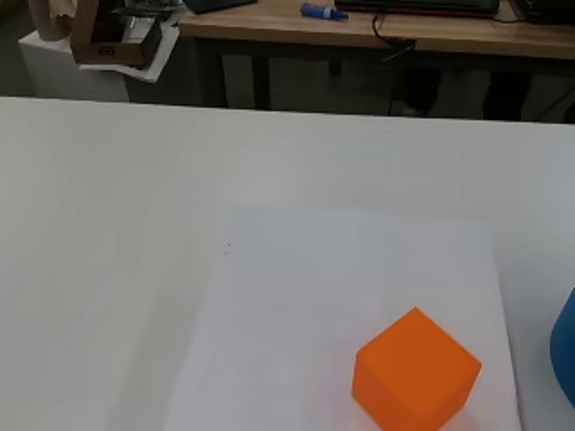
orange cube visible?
Yes
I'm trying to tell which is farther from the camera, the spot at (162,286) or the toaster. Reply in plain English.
I can't answer that: there isn't a toaster in the photo.
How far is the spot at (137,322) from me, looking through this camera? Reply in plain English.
Roughly 20.4 inches from the viewpoint.
